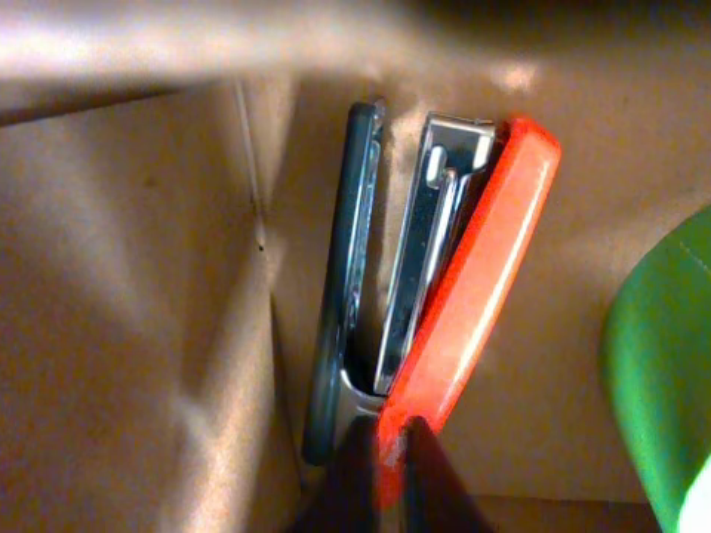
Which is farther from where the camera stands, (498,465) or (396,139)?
(498,465)

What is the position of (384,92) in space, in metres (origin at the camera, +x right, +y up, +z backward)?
(0.006, 0.037, -0.103)

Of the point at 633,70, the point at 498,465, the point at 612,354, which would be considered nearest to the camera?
the point at 633,70

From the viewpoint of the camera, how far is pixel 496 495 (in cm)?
14.6

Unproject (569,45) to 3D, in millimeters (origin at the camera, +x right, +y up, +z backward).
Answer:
(43, 45, -93)

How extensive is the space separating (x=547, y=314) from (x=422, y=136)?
2.23 inches

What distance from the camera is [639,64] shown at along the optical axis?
0.092 metres

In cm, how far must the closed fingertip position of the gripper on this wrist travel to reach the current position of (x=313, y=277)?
4.6

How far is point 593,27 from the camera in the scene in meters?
0.091

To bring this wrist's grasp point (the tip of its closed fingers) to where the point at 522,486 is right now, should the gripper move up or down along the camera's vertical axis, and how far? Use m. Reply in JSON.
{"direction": "down", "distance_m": 0.034}

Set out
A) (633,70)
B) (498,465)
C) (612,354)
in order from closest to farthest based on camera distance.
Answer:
(633,70) → (612,354) → (498,465)

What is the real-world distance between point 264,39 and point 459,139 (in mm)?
46

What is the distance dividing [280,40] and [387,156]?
3.3 centimetres

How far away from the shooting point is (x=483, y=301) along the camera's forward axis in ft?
0.295

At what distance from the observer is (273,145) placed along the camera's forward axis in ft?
0.365

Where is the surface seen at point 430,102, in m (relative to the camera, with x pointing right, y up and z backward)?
(0.016, 0.035, -0.102)

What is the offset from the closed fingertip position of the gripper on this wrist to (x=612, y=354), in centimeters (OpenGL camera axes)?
(5.6, 1.2, -1.8)

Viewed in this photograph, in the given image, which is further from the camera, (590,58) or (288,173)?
(288,173)

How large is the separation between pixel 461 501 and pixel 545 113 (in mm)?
78

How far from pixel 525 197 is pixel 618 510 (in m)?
0.110

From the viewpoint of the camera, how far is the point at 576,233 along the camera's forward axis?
0.108 meters

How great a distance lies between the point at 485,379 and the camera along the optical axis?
5.11 inches

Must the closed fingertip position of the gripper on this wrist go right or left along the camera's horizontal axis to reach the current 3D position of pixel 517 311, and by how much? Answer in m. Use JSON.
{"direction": "right", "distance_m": 0.034}

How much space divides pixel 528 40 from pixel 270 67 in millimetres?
54

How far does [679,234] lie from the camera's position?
0.337ft

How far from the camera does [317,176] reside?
11.3cm
